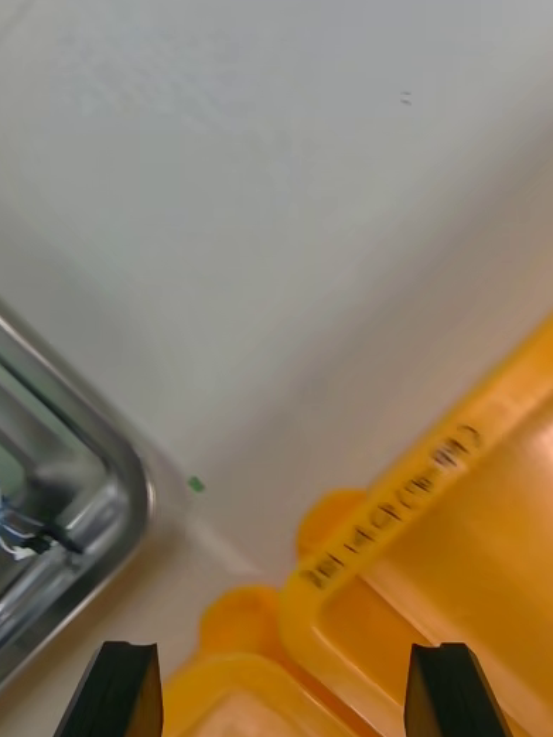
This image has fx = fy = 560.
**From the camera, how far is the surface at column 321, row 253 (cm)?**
Roughly 24.6 cm

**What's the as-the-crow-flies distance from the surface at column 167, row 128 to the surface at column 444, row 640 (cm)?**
Roughly 26.8 cm

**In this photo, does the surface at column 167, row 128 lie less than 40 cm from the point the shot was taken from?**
Yep

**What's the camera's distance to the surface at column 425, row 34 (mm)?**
Roughly 232 mm

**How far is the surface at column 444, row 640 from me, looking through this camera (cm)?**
Roughly 26.3 cm

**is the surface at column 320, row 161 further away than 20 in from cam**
Nope

